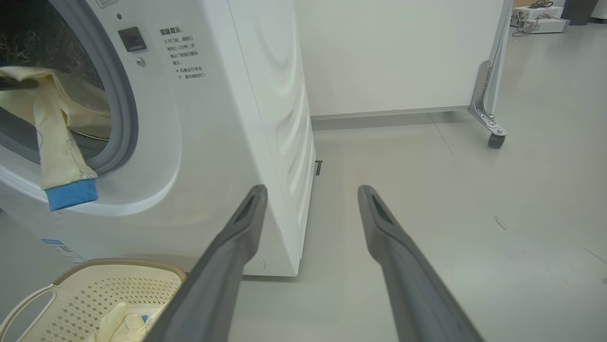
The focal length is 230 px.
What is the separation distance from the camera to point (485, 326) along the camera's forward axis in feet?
1.212

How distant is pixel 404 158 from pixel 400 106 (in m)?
0.226

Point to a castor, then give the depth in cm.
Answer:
(495,140), 72.6 cm

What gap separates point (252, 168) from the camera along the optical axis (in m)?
0.288

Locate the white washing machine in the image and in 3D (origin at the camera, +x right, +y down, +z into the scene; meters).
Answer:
[228,118], at (-0.079, -0.075, 0.248)

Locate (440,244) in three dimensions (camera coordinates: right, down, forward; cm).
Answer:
(29.9, 11.9, 50.2)

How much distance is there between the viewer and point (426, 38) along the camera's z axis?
0.721 m

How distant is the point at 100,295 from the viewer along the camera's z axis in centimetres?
44.4

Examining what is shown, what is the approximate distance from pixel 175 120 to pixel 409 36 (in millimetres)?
776

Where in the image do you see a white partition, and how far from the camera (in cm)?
(403,52), 75.2 cm

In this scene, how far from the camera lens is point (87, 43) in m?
0.225

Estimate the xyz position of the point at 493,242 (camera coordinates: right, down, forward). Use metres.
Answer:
(0.406, 0.112, 0.485)

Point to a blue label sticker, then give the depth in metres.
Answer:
[59, 247], 0.500 metres

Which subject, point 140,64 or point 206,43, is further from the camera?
point 140,64

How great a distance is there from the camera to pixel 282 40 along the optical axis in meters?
0.426

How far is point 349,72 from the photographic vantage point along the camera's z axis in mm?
810

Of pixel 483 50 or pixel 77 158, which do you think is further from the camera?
pixel 483 50

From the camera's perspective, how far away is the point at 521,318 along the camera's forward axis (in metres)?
0.368

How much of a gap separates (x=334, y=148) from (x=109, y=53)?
723 mm

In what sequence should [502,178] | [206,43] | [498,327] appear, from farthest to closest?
[502,178] → [498,327] → [206,43]

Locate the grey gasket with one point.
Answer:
(124, 95)

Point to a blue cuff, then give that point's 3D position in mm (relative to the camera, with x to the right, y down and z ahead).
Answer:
(70, 194), at (-313, 7, 307)

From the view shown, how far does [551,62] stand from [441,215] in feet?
5.377
